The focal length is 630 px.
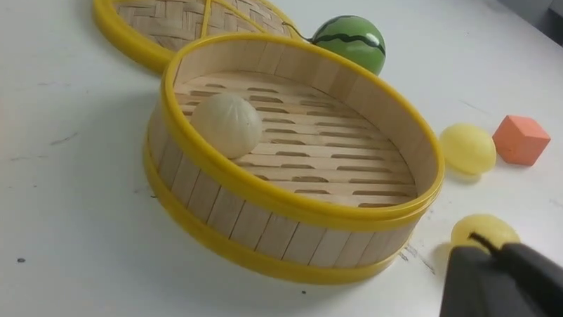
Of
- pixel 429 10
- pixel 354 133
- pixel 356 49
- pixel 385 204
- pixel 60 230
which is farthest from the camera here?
pixel 429 10

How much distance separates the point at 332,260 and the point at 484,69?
0.537m

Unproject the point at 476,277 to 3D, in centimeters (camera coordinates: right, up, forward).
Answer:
(3.1, -1.9, 10.5)

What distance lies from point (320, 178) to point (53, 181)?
0.189 m

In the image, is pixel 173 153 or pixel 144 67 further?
pixel 144 67

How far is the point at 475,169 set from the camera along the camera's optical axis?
594 millimetres

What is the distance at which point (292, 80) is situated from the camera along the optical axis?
0.575 meters

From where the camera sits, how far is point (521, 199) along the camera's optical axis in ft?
2.062

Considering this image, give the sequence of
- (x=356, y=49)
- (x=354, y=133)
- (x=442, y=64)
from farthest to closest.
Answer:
(x=442, y=64) > (x=356, y=49) > (x=354, y=133)

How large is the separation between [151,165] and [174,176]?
0.034 m

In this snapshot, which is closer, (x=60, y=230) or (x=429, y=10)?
(x=60, y=230)

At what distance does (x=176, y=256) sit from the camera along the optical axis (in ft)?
1.337

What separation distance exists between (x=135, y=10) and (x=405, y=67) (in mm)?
343

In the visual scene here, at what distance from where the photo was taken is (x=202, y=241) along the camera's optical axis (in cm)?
42.3

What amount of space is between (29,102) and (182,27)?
0.572 feet

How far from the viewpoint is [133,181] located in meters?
0.448

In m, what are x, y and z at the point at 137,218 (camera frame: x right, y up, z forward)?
(-0.096, -0.040, 0.420)

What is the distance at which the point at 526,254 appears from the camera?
113 mm

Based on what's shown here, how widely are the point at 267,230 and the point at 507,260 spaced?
29.6 centimetres

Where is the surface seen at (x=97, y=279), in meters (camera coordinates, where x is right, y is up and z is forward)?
(-0.108, -0.071, 0.371)

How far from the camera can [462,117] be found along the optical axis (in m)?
0.722

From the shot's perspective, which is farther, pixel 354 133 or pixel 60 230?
pixel 354 133

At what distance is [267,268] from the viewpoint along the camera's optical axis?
1.378ft
